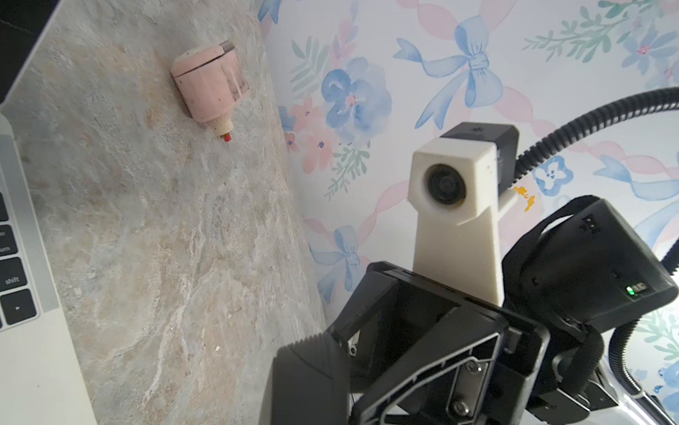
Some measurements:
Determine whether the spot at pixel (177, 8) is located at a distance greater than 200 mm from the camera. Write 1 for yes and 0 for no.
1

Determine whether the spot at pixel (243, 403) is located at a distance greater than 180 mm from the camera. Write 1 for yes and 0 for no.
1

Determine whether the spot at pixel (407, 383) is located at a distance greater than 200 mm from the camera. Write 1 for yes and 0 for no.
0

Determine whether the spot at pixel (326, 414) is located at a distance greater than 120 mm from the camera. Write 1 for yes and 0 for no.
0

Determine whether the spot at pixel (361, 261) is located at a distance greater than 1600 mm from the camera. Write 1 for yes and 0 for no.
0

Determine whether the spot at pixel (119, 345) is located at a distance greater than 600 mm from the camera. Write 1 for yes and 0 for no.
0

